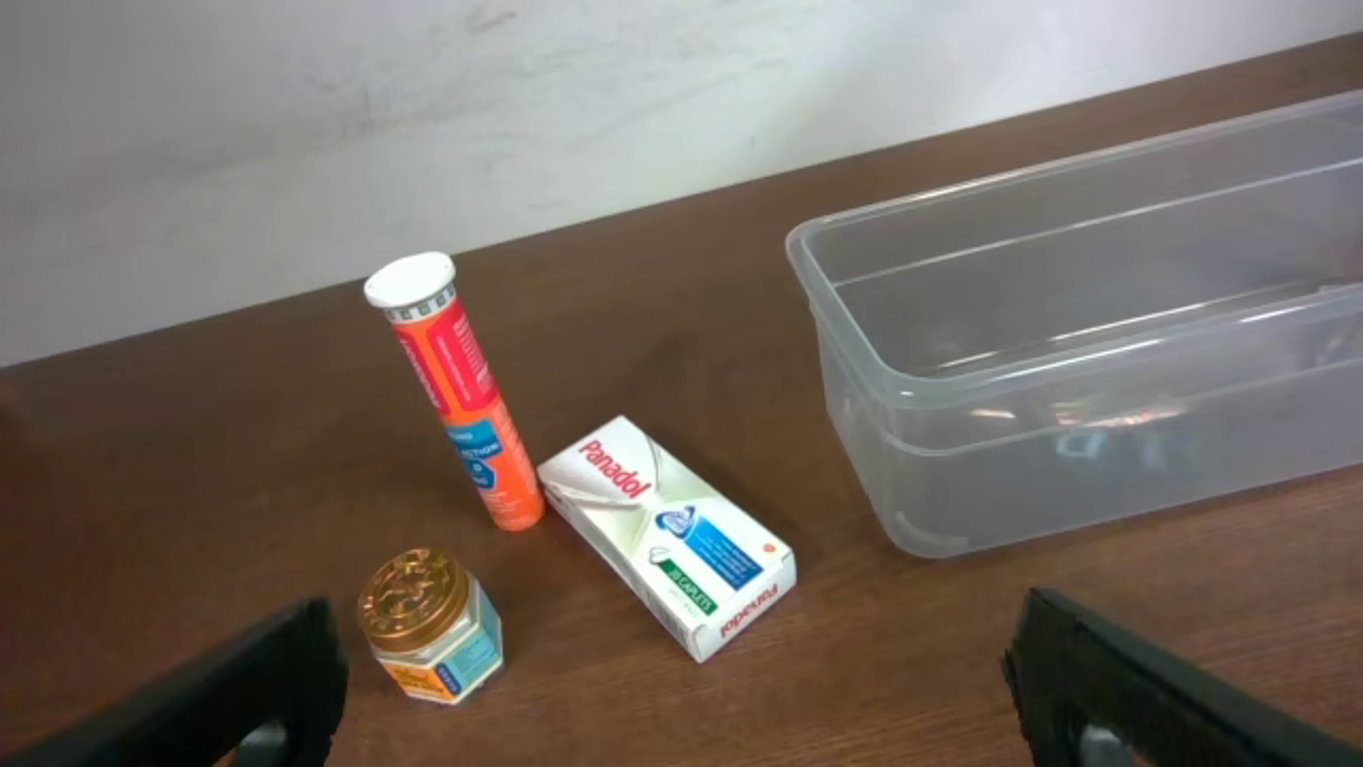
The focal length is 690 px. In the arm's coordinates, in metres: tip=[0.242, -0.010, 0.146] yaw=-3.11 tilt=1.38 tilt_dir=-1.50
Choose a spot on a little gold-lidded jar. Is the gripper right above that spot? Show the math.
Little gold-lidded jar: pixel (429, 616)
Going straight down, the gripper lands: below the image
Offset right in the image ≈ -0.111 m
Offset up in the image ≈ 0.089 m
Image right, in the arm's axes = (cos(yaw), sin(yaw)) = (cos(-3.11), sin(-3.11)) = (-1.000, -0.032)
Image up, in the arm's axes = (-sin(yaw), cos(yaw)) = (0.032, -1.000)
Move = offset right × image right + offset up × image up = -0.111 × (-1.000, -0.032) + 0.089 × (0.032, -1.000) = (0.114, -0.085) m
Target = tip + move = (0.242, -0.010) + (0.114, -0.085) = (0.356, -0.095) m
Distance to move = √(0.114² + (-0.085)²) = 0.142 m
Lined up (within 0.02 m)? 0.142 ≥ 0.02, so no
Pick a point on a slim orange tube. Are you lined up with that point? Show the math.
Slim orange tube: pixel (409, 288)
Going straight down, the gripper lands: below the image
Offset right in the image ≈ -0.107 m
Offset up in the image ≈ 0.169 m
Image right, in the arm's axes = (cos(yaw), sin(yaw)) = (cos(-3.11), sin(-3.11)) = (-1.000, -0.032)
Image up, in the arm's axes = (-sin(yaw), cos(yaw)) = (0.032, -1.000)
Move = offset right × image right + offset up × image up = -0.107 × (-1.000, -0.032) + 0.169 × (0.032, -1.000) = (0.112, -0.166) m
Target = tip + move = (0.242, -0.010) + (0.112, -0.166) = (0.354, -0.176) m
Distance to move = √(0.112² + (-0.166)²) = 0.200 m
Lined up (within 0.02 m)? 0.200 ≥ 0.02, so no
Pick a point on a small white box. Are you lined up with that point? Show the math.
Small white box: pixel (703, 563)
Going straight down, the gripper lands: below the image
Offset right in the image ≈ -0.016 m
Offset up in the image ≈ 0.117 m
Image right, in the arm's axes = (cos(yaw), sin(yaw)) = (cos(-3.11), sin(-3.11)) = (-1.000, -0.032)
Image up, in the arm's axes = (-sin(yaw), cos(yaw)) = (0.032, -1.000)
Move = offset right × image right + offset up × image up = -0.016 × (-1.000, -0.032) + 0.117 × (0.032, -1.000) = (0.020, -0.116) m
Target = tip + move = (0.242, -0.010) + (0.020, -0.116) = (0.262, -0.126) m
Distance to move = √(0.020² + (-0.116)²) = 0.118 m
Lined up (within 0.02 m)? 0.118 ≥ 0.02, so no
